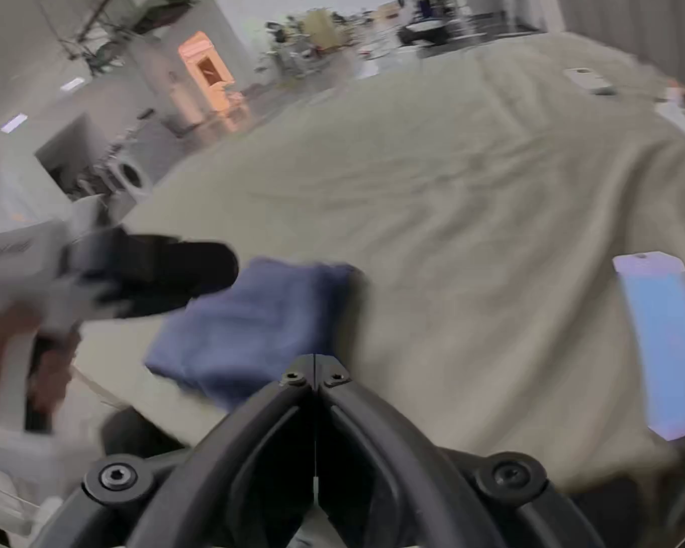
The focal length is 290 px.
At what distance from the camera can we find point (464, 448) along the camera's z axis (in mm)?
164

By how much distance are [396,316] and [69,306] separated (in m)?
0.264

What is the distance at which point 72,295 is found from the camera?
5.32 inches

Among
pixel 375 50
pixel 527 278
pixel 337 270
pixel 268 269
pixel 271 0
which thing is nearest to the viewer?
pixel 527 278

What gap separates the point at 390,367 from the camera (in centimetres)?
22.4

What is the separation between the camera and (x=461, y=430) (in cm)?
17.3

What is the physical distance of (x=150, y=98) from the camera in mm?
5441

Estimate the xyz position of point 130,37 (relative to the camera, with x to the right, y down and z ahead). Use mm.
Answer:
(-5408, -5963, 4120)

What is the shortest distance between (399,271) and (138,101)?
27.888ft

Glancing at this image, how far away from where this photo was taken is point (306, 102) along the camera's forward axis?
0.895 meters

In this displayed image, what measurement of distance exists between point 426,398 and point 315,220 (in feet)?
0.909

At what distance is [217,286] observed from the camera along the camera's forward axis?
0.595 feet

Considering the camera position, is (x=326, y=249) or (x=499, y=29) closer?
(x=326, y=249)

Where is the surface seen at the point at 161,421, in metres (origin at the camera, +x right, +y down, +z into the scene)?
(-0.205, 0.183, 0.264)

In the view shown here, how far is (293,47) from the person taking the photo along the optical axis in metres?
4.794

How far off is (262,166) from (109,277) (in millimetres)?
551

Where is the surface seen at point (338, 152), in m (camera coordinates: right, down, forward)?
(-0.005, -0.227, 0.505)

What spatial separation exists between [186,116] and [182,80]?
1066mm

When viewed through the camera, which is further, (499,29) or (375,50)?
(375,50)

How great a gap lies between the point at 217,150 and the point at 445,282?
3.409 ft

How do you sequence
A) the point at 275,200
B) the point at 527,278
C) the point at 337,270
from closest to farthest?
1. the point at 527,278
2. the point at 337,270
3. the point at 275,200

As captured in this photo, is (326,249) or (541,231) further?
(326,249)

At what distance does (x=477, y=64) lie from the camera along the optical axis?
0.570 metres
